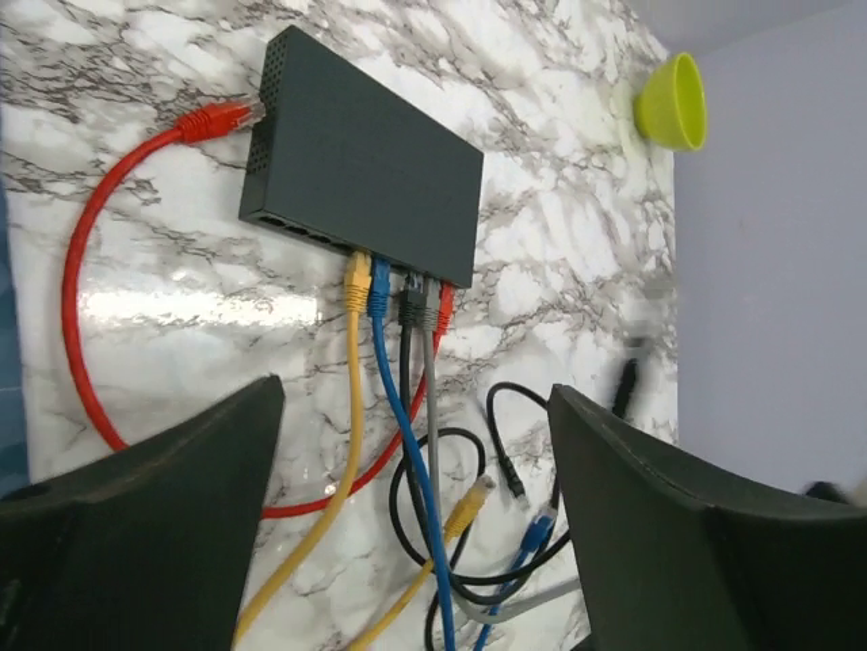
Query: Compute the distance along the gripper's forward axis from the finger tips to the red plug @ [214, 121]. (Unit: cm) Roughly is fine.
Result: Approximately 15 cm.
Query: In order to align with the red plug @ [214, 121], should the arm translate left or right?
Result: Left.
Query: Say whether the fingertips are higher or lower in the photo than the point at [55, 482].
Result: Higher.
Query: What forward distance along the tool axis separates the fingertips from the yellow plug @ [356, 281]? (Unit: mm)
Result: Approximately 134 mm.
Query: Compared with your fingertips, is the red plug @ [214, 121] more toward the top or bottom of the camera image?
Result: Top.
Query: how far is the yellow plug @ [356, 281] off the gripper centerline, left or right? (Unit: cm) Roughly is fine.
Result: Left: 4 cm.
